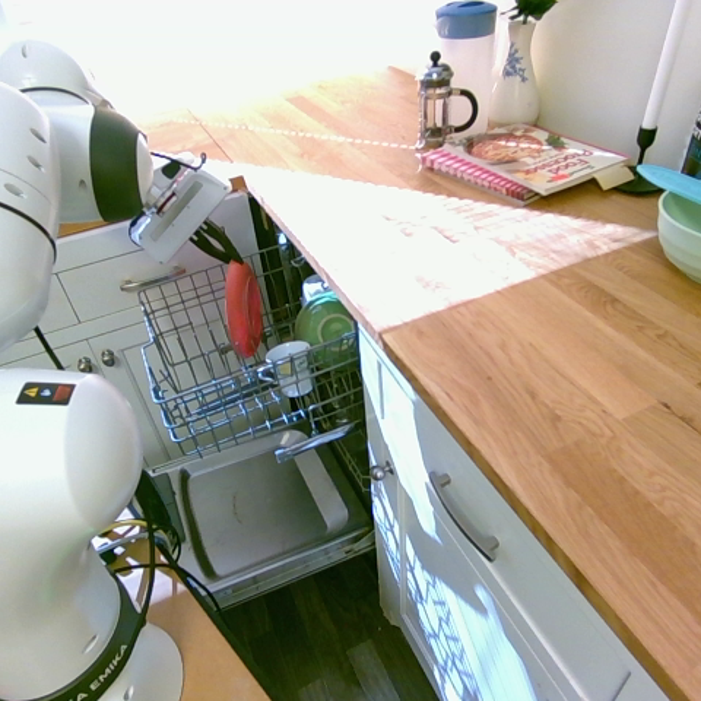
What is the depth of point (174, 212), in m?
1.019
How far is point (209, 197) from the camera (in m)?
1.004
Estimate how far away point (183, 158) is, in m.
0.965
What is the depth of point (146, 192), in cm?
97.6
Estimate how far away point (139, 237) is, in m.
1.038
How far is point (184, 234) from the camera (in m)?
1.033
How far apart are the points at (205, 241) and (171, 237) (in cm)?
6.0
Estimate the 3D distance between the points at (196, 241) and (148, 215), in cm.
9.6
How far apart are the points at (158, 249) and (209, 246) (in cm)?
9.3
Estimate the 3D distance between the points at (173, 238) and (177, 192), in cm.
8.5
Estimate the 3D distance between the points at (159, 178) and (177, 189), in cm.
3.3
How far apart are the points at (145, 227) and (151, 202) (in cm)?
6.0
